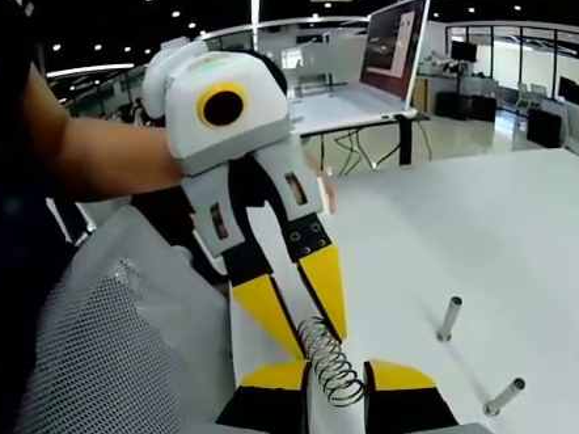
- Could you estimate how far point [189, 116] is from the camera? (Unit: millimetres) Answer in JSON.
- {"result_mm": 138}
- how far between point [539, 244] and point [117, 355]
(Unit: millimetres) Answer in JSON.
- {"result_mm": 553}
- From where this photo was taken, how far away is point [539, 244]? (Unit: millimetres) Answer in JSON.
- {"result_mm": 304}
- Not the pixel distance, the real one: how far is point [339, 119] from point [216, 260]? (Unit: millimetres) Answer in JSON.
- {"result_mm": 410}
